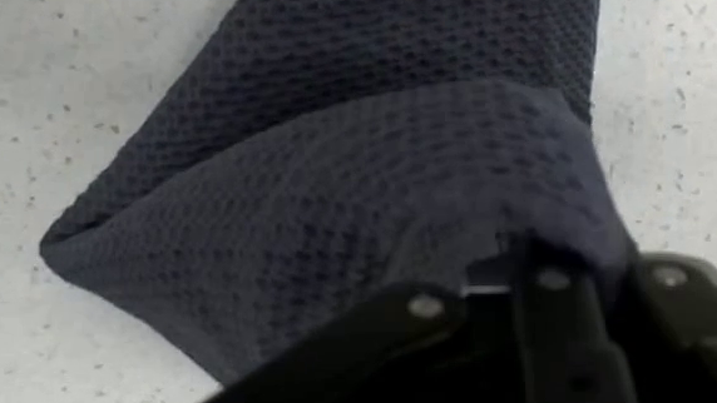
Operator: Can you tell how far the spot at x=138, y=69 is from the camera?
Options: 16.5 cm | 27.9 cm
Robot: 27.9 cm
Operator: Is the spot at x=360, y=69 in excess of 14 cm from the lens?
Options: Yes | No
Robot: Yes
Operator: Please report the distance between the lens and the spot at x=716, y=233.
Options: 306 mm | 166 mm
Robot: 306 mm
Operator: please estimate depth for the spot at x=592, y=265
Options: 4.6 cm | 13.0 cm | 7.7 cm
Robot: 13.0 cm
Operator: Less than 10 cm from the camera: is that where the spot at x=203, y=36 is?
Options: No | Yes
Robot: No
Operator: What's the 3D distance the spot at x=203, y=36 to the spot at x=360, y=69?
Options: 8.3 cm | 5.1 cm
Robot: 5.1 cm
